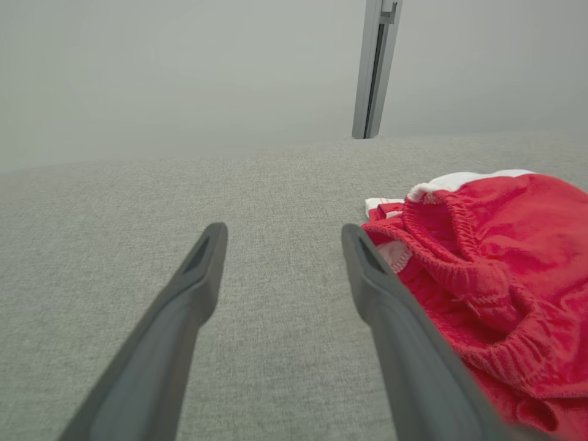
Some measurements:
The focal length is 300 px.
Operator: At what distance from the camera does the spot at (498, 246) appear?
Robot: roughly 16.3 cm
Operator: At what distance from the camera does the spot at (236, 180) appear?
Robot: roughly 29.6 cm
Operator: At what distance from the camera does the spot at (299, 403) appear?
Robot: roughly 13.8 cm
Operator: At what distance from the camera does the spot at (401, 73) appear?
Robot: roughly 61.1 cm
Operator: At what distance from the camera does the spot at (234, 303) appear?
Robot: roughly 17.8 cm
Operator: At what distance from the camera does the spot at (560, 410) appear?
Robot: roughly 11.0 cm
